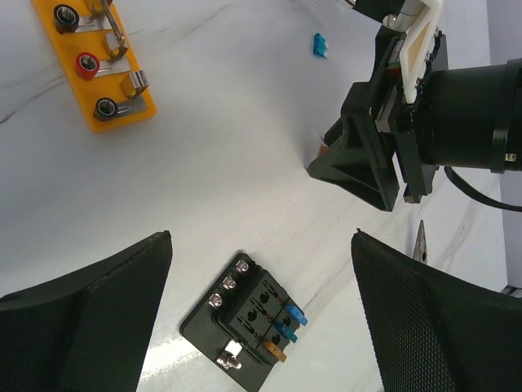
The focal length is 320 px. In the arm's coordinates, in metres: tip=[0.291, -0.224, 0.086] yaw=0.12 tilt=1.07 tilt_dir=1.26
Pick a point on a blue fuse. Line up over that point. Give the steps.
Blue fuse: at (294, 312)
Spot straight below the gripper: (183, 229)
Gap right in the image: about 0.073 m
Gap up in the image: about -0.060 m
Image right, in the arm's axes = (cos(yaw), sin(yaw)) = (cos(0.12), sin(0.12)) = (0.993, 0.120)
Image up, in the arm's axes = (-sin(yaw), cos(yaw)) = (-0.120, 0.993)
Move = gap right * image right + gap up * image up = 0.073 * (0.993, 0.120) + (-0.060) * (-0.120, 0.993) = (0.080, -0.051) m
Goal = tip + move = (0.291, -0.224) + (0.080, -0.051) = (0.371, -0.275) m
Length of the move = sqrt(0.080^2 + (-0.051)^2) = 0.095 m
Lined up before moving (within 0.02 m)? 0.095 >= 0.02, so no
